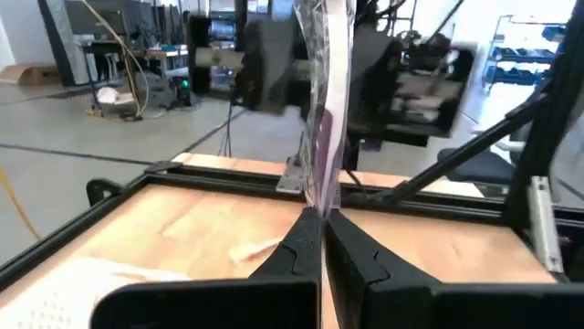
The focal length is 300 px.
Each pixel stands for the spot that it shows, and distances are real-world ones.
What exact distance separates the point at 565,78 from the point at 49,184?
308.2 centimetres

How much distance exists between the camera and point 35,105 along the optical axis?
449.4 cm

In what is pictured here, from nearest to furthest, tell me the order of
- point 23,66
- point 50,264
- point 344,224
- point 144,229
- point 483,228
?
point 344,224, point 50,264, point 144,229, point 483,228, point 23,66

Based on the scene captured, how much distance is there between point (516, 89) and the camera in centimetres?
446.9

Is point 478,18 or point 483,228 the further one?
point 478,18

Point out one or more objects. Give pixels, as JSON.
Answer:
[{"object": "clear wrapper", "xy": [324, 119]}]

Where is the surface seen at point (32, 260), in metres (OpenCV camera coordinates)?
(-0.355, 0.126, 0.396)

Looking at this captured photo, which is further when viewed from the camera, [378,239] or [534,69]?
[534,69]

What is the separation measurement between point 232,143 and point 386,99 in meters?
3.218

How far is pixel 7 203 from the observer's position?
2.075 metres

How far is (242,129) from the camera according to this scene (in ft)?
12.374

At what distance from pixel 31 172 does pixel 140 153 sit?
0.872 metres

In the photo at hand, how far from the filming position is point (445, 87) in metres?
0.185

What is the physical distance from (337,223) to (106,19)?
5.016 meters

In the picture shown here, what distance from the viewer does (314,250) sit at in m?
0.072

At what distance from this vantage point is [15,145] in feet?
10.023

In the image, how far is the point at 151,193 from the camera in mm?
588

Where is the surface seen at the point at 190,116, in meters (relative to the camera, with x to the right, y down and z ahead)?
(-1.549, -0.757, 4.384)
